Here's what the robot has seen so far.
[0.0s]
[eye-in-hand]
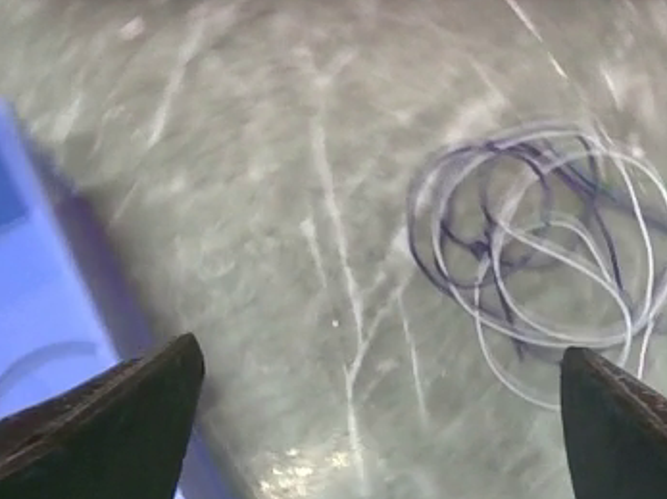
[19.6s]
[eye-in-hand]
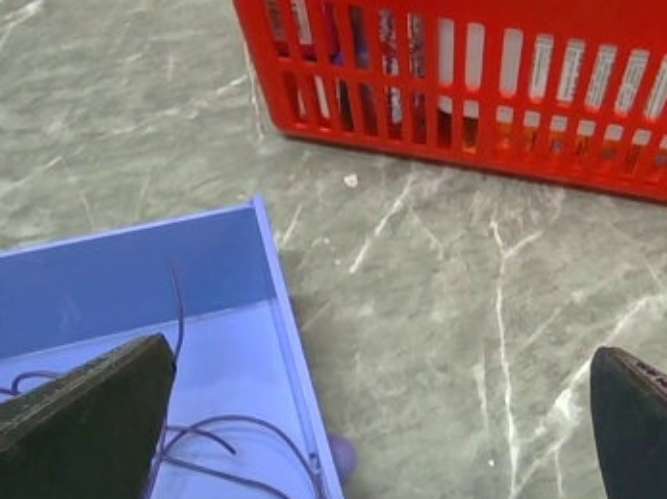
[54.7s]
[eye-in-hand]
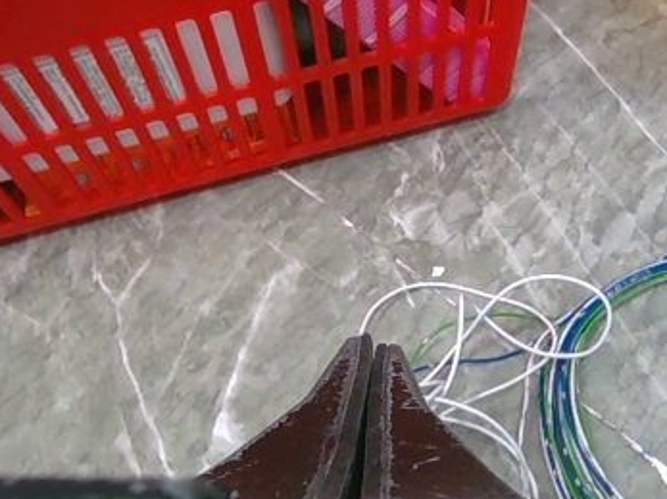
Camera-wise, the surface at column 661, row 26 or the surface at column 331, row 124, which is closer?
surface at column 331, row 124

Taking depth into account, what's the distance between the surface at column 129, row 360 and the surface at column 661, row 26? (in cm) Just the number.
36.0

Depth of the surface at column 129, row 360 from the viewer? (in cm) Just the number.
35.5

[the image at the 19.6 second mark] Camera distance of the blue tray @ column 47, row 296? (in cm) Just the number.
34.9

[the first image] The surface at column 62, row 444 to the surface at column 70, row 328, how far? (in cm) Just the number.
25.1

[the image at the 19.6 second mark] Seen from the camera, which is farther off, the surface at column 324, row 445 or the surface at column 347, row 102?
surface at column 347, row 102

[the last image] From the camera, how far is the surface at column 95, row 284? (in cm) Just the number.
38.7

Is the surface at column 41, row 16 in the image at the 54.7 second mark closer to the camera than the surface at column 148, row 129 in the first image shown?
Yes.

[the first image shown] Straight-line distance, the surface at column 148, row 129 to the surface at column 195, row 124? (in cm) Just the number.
2.2

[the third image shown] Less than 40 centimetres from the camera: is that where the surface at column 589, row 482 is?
Yes.

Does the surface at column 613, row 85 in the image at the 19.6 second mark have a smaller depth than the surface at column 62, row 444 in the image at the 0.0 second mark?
No.

